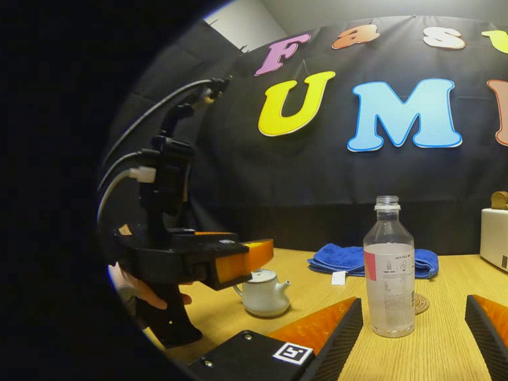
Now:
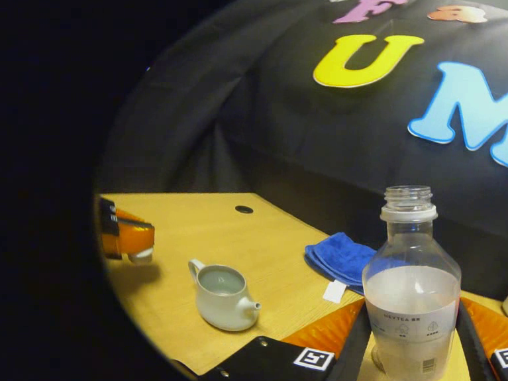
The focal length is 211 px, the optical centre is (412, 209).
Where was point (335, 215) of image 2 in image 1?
[317, 235]
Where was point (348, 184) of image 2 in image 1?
[321, 203]
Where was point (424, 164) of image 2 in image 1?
[370, 170]
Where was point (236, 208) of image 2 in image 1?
hidden
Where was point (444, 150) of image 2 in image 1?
[380, 153]
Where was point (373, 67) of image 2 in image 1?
[305, 108]
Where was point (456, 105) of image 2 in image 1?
[376, 117]
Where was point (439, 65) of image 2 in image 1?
[353, 89]
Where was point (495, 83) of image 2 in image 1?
[400, 89]
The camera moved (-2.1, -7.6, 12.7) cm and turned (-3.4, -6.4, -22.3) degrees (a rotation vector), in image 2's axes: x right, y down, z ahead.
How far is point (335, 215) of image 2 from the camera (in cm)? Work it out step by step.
Match in image 1: (317, 235)
Lens distortion: too large to triangulate
Estimated depth: about 52.2 cm
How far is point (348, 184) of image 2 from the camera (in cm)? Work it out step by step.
Match in image 1: (321, 203)
Lens distortion: too large to triangulate
Estimated depth: about 50.0 cm
